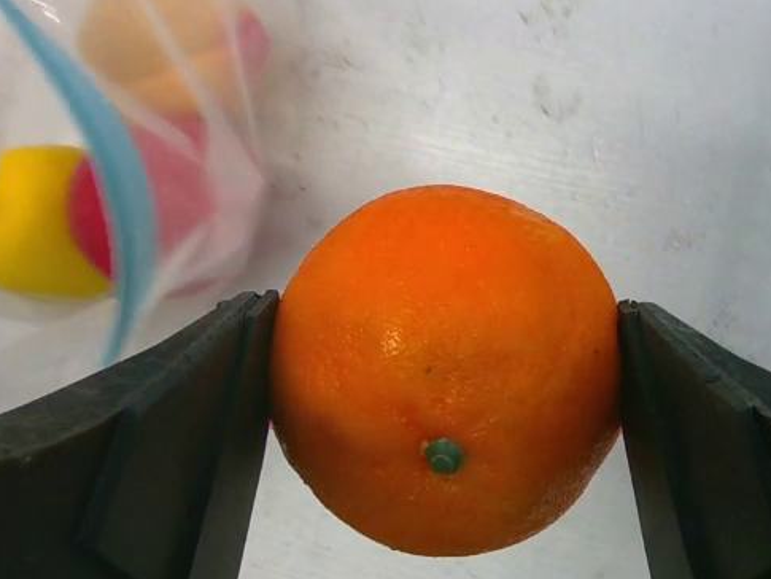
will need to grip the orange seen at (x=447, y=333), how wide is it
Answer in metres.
It measures about 0.065 metres.

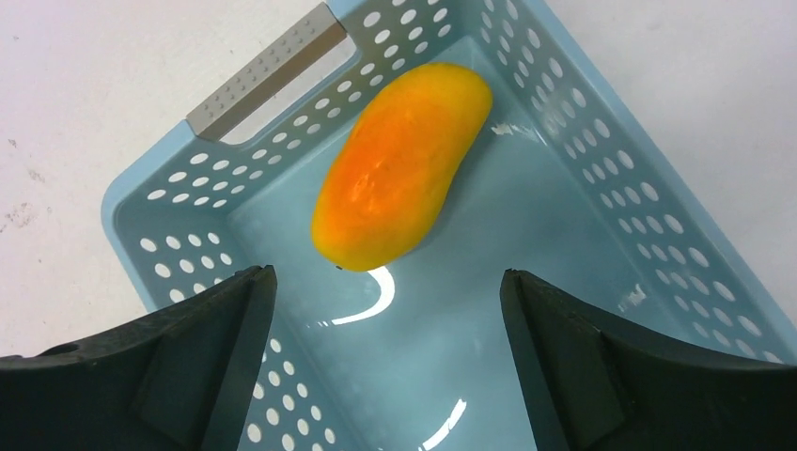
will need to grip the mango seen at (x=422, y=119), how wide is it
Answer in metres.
It measures about 0.055 metres.

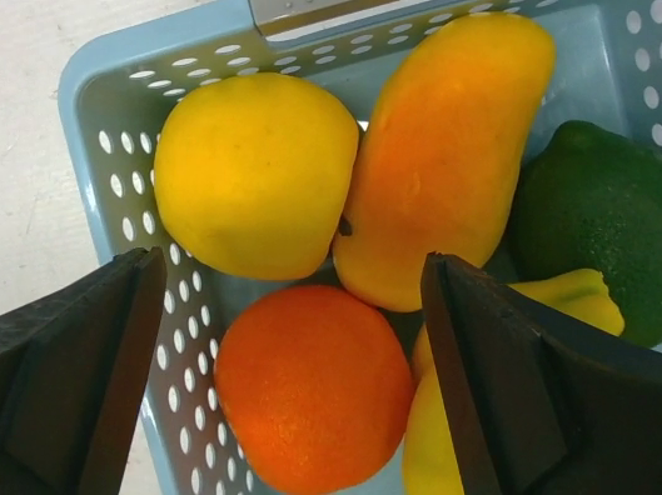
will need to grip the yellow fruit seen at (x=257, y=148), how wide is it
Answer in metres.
It measures about 0.067 metres.

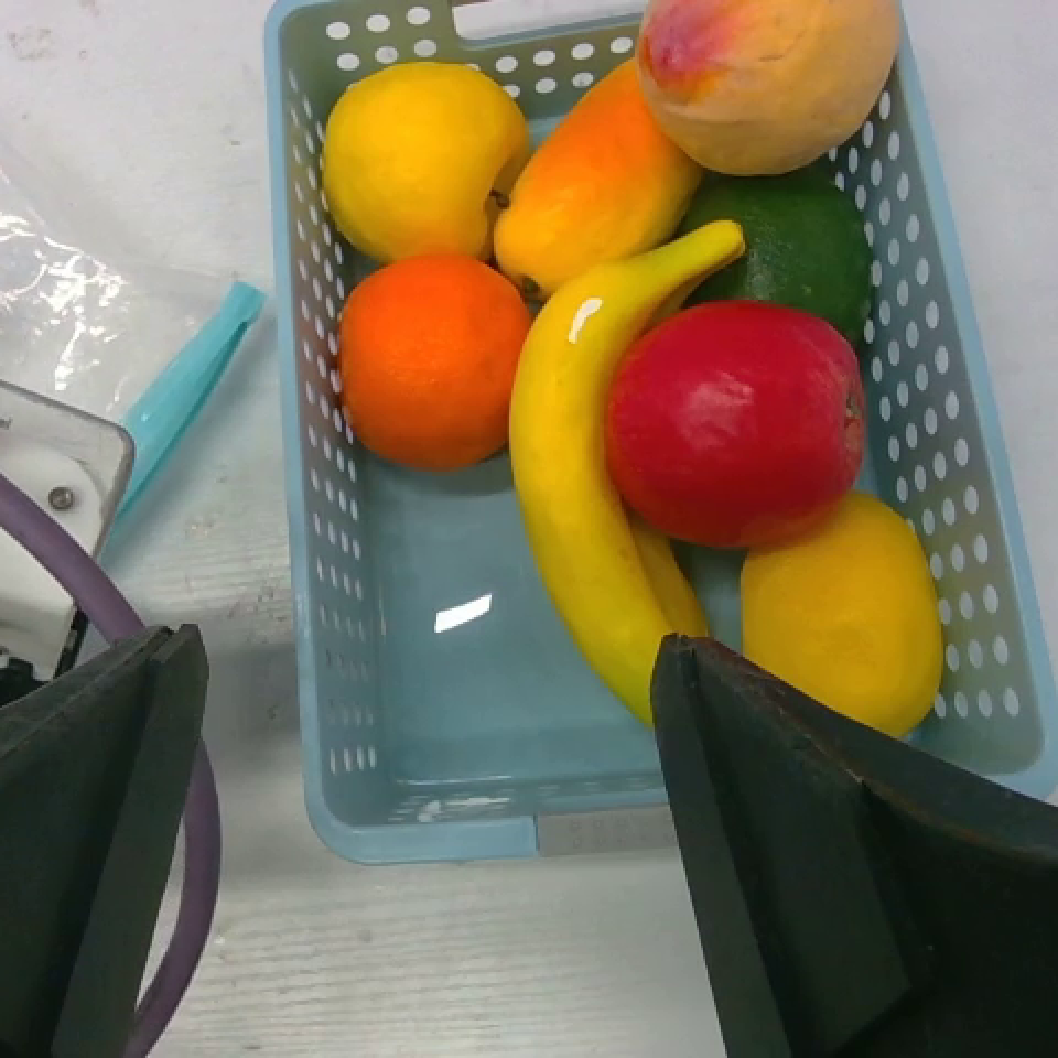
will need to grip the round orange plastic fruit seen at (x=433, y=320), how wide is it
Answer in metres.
It measures about 0.060 metres.

